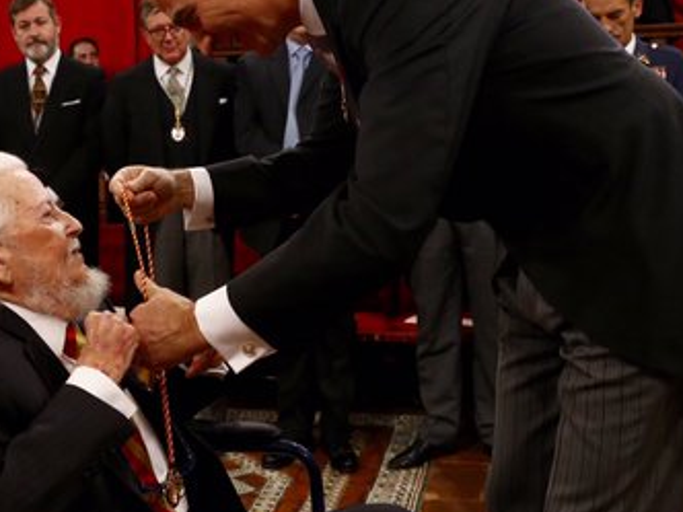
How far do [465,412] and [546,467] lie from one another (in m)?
2.85

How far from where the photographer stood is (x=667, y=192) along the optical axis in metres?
1.49

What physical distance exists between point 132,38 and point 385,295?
3.04 m

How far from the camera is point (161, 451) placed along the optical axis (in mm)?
1945

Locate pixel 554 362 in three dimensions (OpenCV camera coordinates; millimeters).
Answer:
(310, 156, 1760)

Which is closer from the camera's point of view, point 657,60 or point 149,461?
point 149,461

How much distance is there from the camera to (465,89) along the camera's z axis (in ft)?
4.54

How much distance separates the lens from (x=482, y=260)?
4.04 m

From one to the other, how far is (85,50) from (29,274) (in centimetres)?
458

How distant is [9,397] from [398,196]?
663 millimetres

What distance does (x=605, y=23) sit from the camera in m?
4.02

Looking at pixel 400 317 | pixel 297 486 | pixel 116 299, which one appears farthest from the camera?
pixel 116 299

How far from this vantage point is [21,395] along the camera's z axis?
5.49 ft

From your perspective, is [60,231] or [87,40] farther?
[87,40]

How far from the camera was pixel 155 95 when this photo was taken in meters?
4.45

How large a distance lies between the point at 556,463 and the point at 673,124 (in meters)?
0.49

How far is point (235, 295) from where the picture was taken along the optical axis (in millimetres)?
1495

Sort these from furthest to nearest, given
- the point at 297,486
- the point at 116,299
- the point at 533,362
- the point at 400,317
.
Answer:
the point at 116,299 > the point at 400,317 > the point at 297,486 > the point at 533,362

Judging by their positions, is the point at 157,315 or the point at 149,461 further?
the point at 149,461

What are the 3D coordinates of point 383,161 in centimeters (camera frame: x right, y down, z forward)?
(5, -11, 139)

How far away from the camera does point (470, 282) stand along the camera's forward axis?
4.06 metres

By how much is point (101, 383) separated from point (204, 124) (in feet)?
9.48

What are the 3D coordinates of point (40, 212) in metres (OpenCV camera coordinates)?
(-0.50, -0.07, 1.90)
